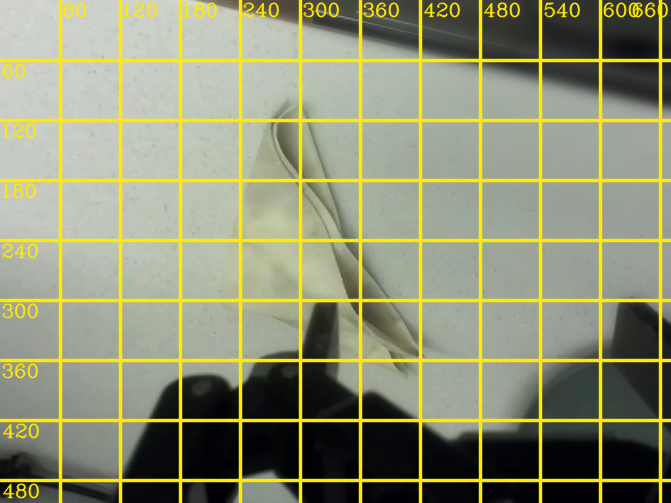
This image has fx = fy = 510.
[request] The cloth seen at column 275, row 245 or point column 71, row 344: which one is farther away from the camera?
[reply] point column 71, row 344
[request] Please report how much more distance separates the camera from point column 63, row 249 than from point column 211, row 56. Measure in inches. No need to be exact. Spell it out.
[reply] five inches
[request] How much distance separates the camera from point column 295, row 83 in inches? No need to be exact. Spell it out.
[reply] sixteen inches
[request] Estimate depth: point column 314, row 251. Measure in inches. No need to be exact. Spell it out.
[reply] eighteen inches
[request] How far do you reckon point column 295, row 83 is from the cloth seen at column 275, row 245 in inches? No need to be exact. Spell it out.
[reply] six inches
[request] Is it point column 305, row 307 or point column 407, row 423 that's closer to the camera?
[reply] point column 407, row 423
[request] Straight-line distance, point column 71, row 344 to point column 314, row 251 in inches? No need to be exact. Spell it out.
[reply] thirteen inches
